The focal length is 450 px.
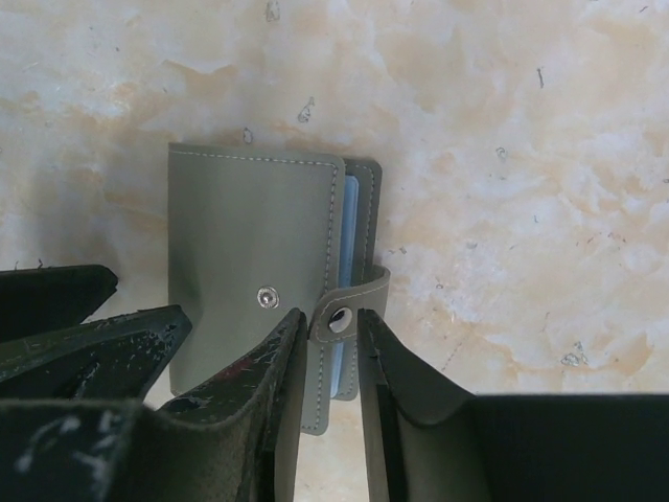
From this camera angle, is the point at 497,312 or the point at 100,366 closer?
the point at 100,366

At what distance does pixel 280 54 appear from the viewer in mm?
173

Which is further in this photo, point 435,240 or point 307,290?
point 435,240

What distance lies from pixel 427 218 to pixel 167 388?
0.138 meters

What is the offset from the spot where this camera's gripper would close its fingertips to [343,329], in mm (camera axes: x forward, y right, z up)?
(12, 4, -7)

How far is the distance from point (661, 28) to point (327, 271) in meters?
0.155

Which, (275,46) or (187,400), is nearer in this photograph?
(187,400)

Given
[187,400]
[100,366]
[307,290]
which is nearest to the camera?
[187,400]

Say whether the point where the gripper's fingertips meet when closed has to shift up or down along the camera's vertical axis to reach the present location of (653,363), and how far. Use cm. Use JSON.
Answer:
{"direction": "down", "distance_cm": 2.8}

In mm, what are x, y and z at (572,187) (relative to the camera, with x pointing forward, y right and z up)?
(179, 96, 25)

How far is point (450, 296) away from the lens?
0.190 m

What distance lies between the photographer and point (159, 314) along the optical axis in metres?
0.155

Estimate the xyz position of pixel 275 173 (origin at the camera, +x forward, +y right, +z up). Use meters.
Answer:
(0.155, -0.020, 0.027)

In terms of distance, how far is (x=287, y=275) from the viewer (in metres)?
0.160

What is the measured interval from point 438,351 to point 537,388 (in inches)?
1.90

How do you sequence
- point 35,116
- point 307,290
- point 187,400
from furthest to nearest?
1. point 35,116
2. point 307,290
3. point 187,400

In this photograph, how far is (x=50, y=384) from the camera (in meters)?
0.123

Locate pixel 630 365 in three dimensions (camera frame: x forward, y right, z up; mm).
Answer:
(194, 130, -50)

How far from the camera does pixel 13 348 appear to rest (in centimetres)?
11.8

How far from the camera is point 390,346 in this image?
10.7cm

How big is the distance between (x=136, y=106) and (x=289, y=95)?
0.060 m

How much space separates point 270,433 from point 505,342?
0.475 ft

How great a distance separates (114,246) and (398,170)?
122mm

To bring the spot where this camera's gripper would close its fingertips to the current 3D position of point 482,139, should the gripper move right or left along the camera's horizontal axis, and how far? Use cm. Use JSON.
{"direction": "right", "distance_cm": 5.9}

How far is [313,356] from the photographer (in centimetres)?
16.3

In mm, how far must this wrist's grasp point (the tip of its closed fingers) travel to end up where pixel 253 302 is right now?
34

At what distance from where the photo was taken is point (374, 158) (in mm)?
180
